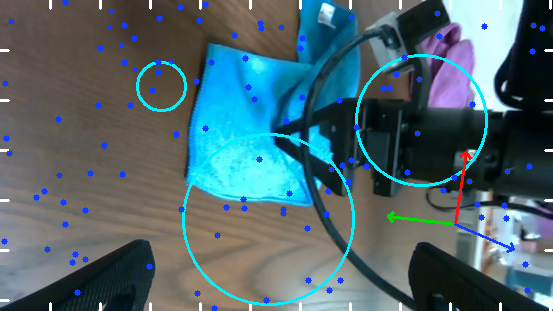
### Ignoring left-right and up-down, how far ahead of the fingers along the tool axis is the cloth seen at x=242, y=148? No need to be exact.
Approximately 19 cm.

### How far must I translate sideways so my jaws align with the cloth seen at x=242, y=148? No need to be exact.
Left: 4 cm.

